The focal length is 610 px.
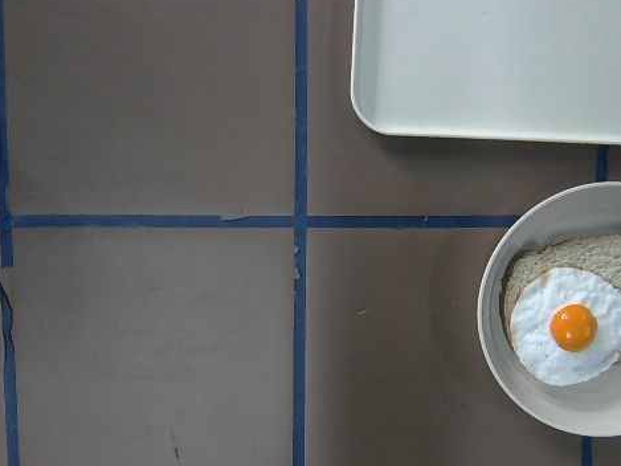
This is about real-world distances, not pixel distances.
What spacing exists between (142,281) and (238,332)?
90 millimetres

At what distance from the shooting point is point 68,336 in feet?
1.65

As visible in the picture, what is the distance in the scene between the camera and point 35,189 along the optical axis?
499 millimetres

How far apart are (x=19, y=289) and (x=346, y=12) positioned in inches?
13.65

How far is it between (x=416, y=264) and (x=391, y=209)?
4.9 centimetres

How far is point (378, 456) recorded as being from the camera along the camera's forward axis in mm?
504

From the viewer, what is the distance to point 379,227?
497 mm

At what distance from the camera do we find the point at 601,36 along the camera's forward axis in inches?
19.26

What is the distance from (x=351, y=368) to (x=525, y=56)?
0.936 ft

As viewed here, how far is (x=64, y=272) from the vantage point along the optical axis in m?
0.50

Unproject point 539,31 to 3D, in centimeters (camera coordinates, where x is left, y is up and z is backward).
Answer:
(-18.0, 15.8, -49.0)

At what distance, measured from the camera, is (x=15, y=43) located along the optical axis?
1.624 feet

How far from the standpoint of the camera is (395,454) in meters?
0.50

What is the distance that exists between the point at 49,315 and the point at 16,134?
0.491 feet

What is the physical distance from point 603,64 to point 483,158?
11.7 cm

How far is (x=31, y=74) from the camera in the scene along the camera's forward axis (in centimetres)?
49.6

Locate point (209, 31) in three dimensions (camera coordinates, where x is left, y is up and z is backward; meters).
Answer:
(0.080, 0.159, -0.493)

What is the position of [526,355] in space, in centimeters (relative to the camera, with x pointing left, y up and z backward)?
(-16.8, -9.6, -47.5)
